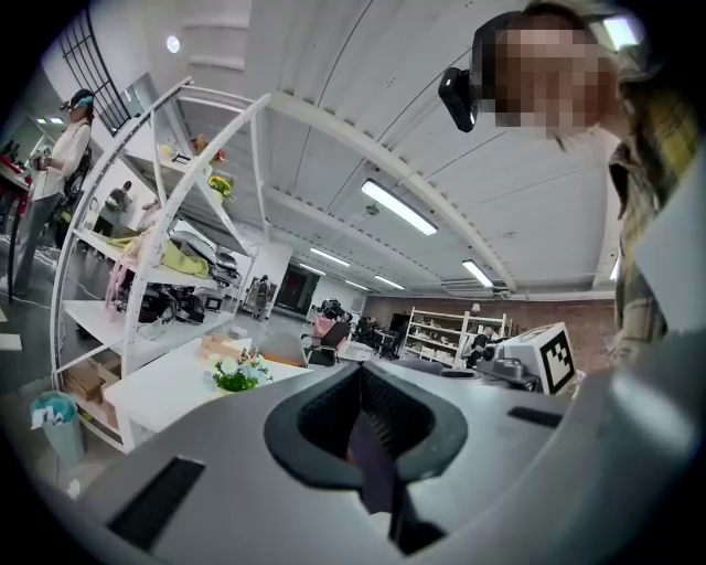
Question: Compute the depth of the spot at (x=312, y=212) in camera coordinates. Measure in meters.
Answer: 3.2m.

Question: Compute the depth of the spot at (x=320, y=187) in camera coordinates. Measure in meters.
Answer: 2.6m.

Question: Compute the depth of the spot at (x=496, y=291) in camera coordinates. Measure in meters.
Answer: 3.4m.

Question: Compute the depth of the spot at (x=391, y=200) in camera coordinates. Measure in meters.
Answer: 1.9m.

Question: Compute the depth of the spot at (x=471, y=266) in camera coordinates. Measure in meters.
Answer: 2.6m.

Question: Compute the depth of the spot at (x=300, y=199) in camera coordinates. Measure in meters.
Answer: 3.0m.

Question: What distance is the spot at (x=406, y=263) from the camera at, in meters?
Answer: 4.1m.

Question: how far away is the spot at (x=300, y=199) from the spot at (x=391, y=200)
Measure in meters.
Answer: 2.0m.

